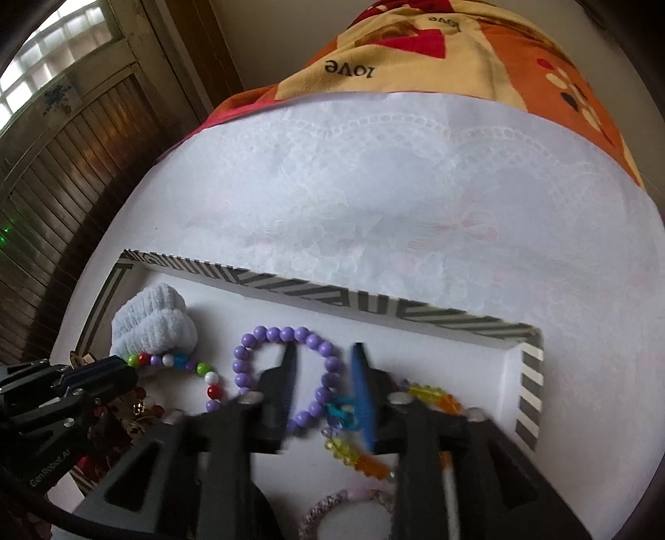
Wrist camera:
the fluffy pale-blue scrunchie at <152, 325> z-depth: 5.4 inches
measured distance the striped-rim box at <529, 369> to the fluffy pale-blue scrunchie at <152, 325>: 8.7 inches
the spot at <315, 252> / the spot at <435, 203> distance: 3.6 inches
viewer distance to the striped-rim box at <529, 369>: 3.7 inches
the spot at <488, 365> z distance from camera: 4.8 inches
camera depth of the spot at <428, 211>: 6.2 inches
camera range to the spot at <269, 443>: 2.6 inches
